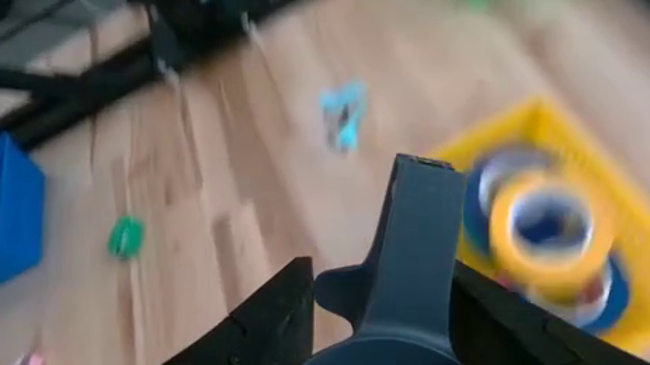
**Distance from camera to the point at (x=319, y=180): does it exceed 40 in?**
No

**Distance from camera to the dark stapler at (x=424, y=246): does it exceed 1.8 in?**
Yes

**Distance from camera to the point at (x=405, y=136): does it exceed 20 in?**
No

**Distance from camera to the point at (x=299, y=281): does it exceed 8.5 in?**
No

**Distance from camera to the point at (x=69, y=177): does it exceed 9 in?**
Yes

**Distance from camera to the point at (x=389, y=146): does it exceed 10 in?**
Yes

